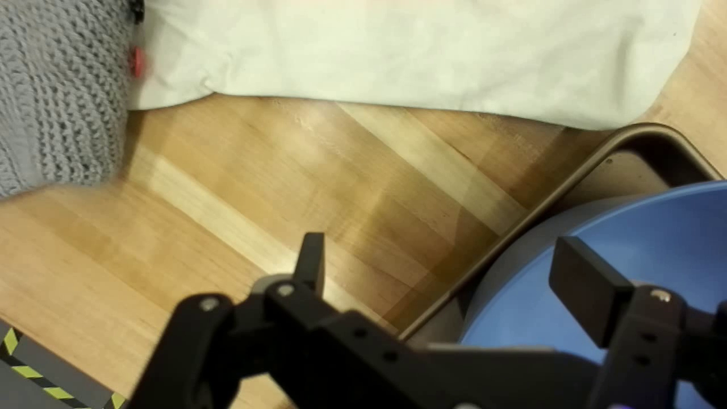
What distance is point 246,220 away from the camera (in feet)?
1.03

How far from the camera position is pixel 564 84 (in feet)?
0.85

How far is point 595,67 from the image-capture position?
0.829ft

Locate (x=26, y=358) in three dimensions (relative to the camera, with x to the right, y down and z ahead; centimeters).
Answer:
(-123.0, 56.1, 152.4)

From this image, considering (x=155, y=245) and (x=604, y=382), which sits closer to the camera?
(x=604, y=382)

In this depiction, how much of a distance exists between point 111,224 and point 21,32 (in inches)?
5.38

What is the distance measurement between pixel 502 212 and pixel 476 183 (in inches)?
1.16

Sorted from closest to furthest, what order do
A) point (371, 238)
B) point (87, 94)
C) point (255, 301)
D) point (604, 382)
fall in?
1. point (604, 382)
2. point (255, 301)
3. point (87, 94)
4. point (371, 238)

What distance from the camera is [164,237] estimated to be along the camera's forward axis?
0.32 m

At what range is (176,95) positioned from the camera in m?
0.28

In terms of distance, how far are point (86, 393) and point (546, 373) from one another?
75.90 inches

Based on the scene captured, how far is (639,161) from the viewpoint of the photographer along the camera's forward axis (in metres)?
0.28

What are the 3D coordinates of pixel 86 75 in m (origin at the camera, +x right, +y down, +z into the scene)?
(-0.170, -0.079, 0.255)

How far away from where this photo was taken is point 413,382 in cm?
7.5

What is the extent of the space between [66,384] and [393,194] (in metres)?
1.80

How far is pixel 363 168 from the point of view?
29.9cm

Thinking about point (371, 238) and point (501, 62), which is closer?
point (501, 62)
